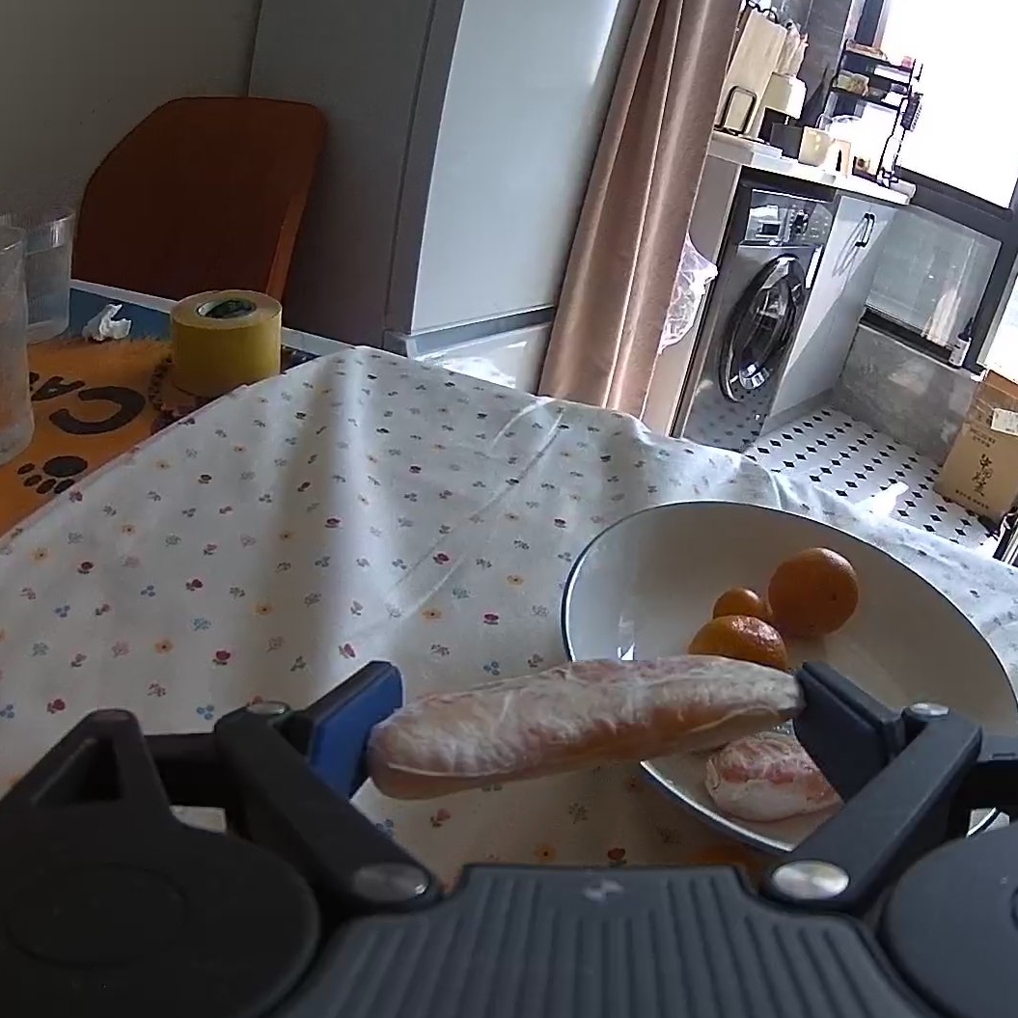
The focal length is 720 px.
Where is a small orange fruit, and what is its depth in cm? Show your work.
Position in the image: (813, 591)
Edges: (770, 610), (856, 575)
Size in pixels = √((856 - 770)² + (610 - 575)²) = 93 px
True size ≈ 4.5 cm
Distance = focal length · true size / size in pixels = 720 · 4.5 / 93 = 34.8 cm
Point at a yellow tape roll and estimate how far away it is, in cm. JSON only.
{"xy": [224, 334], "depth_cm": 40.3}
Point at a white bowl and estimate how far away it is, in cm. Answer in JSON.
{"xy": [653, 573], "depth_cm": 32.7}
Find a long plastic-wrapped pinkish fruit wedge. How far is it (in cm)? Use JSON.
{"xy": [589, 712], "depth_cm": 12.3}
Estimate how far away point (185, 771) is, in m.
0.085
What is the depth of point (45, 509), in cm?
27.6
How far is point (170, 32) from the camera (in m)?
0.842
